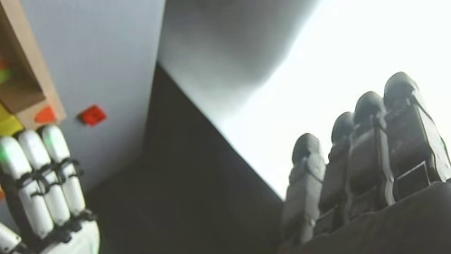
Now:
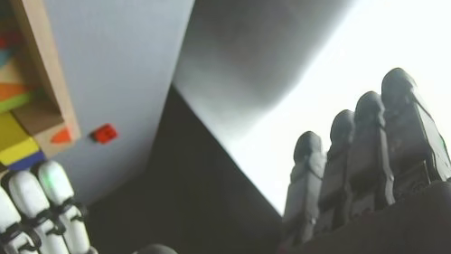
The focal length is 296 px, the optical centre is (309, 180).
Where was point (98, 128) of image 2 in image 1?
[86, 110]
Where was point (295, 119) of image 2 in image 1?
[286, 94]
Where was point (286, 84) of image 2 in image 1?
[274, 57]
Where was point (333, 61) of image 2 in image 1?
[321, 29]
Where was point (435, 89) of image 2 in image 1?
[426, 54]
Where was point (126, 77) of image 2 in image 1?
[107, 53]
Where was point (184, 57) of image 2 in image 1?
[170, 34]
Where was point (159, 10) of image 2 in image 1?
out of view
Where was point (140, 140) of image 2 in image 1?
[131, 123]
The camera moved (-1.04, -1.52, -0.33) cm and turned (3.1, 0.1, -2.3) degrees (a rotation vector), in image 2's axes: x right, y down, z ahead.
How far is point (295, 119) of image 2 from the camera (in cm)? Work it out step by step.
In image 1: (286, 94)
Lens distortion: small
Corrected for the turn = (286, 94) rotated by (-3.1, -0.1, 2.3) degrees = (289, 110)
Shift in y = 110 − 119 = -9 px, too small to triangulate
Depth by eye ≈ 53.3 cm
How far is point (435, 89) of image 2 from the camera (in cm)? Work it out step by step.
In image 1: (426, 54)
Lens distortion: small
Corrected for the turn = (426, 54) rotated by (-3.1, -0.1, 2.3) degrees = (428, 77)
Shift in y = 77 − 89 = -12 px
Pixels from centre = 77 − 180 = -103 px
Depth = (focal length × move down − pixels from centre × move ahead) ÷ shift = (296 × (-1.52) − (-103) × (-0.33)) ÷ (-12) = (-449.92 − 33.99) ÷ (-12) = -483.91 ÷ (-12) = 40.3 cm
